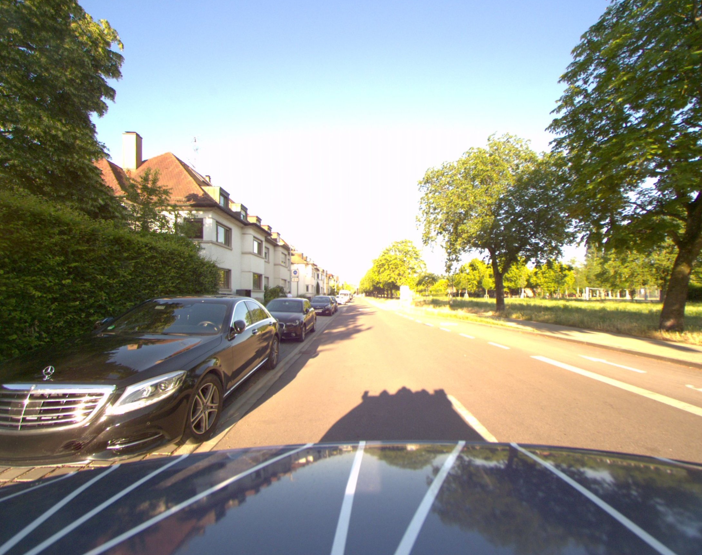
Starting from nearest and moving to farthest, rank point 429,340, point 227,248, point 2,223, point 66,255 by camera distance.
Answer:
point 2,223, point 66,255, point 429,340, point 227,248

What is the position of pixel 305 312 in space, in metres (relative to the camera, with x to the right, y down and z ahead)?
(-1.62, 1.27, 10.63)

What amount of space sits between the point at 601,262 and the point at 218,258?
41.2 m

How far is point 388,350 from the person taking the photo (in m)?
8.49

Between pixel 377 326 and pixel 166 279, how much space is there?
30.2 ft

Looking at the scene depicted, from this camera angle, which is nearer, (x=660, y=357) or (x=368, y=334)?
(x=660, y=357)

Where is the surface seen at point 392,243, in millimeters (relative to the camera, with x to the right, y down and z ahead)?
(8377, -6612, 58263)

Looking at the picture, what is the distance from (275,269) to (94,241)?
86.4 feet

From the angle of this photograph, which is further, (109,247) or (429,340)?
(429,340)

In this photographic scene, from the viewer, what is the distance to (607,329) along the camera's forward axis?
31.9ft

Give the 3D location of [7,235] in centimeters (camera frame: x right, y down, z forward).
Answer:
(-552, -66, 504)

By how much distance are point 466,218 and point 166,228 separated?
15804 millimetres

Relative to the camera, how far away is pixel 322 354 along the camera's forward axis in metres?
8.26

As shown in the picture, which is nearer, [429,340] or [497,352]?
[497,352]

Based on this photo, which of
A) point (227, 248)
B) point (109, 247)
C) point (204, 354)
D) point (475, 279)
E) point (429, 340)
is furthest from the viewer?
point (475, 279)

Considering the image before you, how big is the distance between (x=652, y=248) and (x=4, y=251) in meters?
15.3

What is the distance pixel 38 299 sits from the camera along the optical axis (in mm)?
5610

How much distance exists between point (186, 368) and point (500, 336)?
33.9 ft

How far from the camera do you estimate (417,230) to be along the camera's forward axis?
19635mm

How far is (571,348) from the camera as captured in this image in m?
7.83

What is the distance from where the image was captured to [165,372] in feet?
9.58

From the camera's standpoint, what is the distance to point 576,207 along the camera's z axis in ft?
36.6

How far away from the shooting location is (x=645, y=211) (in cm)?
964
